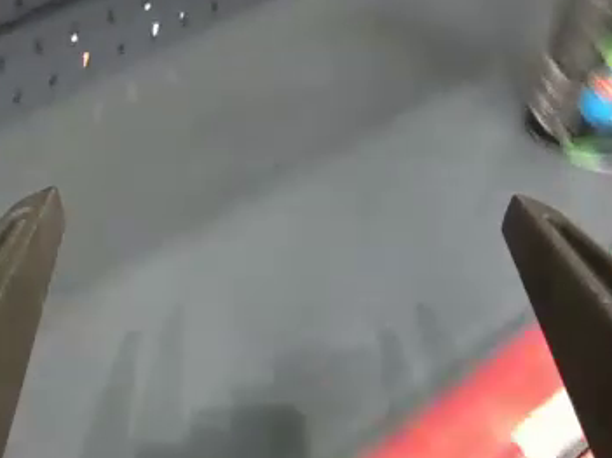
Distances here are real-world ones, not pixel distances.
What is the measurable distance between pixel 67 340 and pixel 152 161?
0.12 m

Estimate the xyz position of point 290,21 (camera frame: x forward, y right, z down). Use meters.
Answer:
(0.400, -0.012, -0.144)

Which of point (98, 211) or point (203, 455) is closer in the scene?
point (203, 455)

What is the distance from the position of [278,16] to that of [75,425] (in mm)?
303

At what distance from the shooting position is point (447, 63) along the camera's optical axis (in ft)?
1.19

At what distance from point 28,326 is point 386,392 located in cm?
16.1

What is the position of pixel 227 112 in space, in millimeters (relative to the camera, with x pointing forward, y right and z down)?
(343, -48, -70)

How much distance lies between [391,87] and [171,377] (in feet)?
0.70

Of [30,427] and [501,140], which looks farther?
[501,140]

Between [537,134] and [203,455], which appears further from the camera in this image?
[537,134]

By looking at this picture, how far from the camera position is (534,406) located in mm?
237

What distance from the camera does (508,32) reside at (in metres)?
0.38

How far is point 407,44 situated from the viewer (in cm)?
37.7

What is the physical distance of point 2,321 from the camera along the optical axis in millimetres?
87

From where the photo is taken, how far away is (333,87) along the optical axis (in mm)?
353

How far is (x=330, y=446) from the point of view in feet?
0.71

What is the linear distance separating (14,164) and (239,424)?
0.704ft

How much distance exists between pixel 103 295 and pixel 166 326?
38 mm

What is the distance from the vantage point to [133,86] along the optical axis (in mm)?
359

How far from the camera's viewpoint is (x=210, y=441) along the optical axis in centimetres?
21.8

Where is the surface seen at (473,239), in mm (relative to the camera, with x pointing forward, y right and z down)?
(276, 77, 5)
